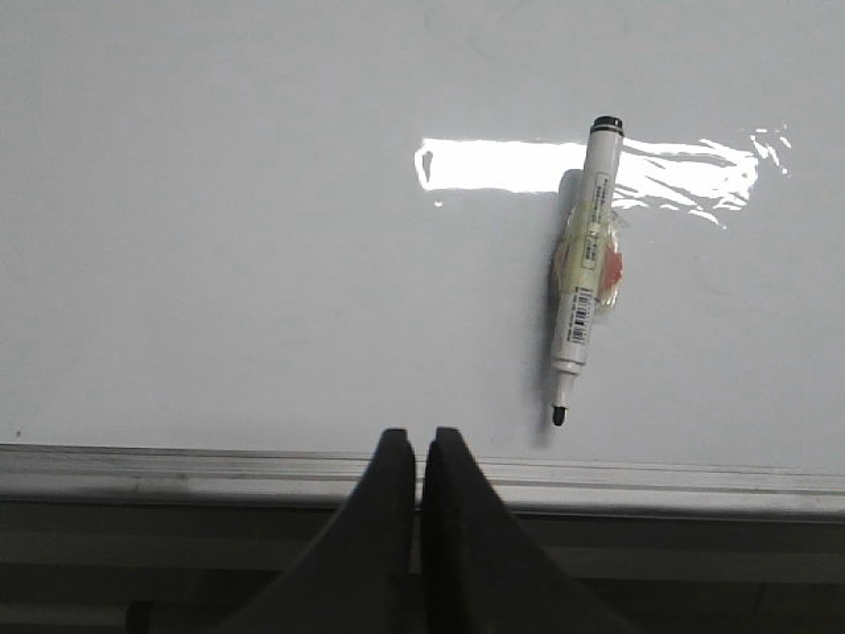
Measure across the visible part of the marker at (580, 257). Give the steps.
Physical size: about 13.8 cm
Endpoints: (555, 424), (603, 117)
Size in the image = sqrt((603 - 555)^2 + (424 - 117)^2) = 311 px
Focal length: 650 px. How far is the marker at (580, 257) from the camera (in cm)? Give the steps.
Distance from the camera = focal length * physical size / size in the image = 650 * 13.8 / 311 = 28.8 cm
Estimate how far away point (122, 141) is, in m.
0.303
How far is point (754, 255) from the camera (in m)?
0.314
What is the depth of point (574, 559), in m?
0.281
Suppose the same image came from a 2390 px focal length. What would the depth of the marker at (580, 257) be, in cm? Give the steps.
Distance from the camera = focal length * physical size / size in the image = 2390 * 13.8 / 311 = 106.1 cm
